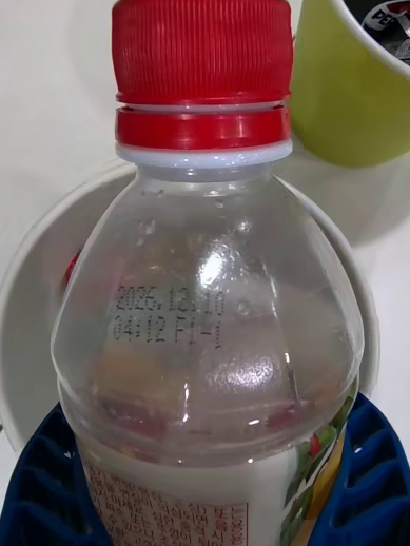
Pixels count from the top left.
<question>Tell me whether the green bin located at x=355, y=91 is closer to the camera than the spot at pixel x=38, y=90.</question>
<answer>yes</answer>
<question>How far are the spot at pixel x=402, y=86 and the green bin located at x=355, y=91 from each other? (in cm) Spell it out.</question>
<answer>four centimetres</answer>
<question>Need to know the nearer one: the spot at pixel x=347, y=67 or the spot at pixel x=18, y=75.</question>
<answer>the spot at pixel x=347, y=67</answer>
